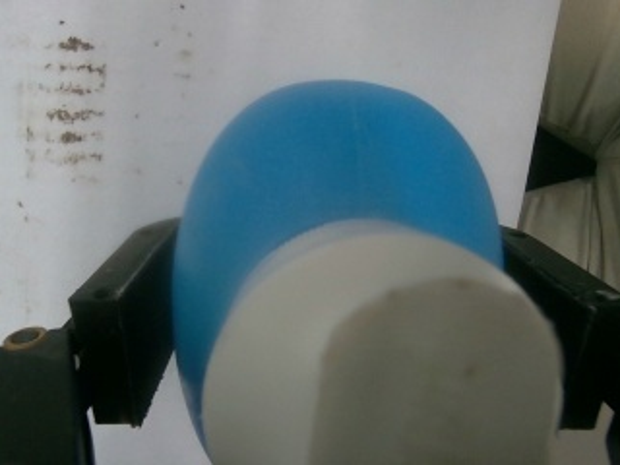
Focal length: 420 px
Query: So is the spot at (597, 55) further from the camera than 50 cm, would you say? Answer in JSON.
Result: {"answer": false}
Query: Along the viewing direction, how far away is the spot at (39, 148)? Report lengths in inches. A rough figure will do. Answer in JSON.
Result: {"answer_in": 8}
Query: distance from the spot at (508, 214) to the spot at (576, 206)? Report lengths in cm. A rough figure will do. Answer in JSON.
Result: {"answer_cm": 22}
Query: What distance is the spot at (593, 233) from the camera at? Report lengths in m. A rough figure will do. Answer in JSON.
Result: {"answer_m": 0.39}
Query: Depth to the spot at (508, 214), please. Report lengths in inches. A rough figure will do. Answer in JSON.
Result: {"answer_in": 9}
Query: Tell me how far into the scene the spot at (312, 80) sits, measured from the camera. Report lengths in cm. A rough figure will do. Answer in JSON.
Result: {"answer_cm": 21}
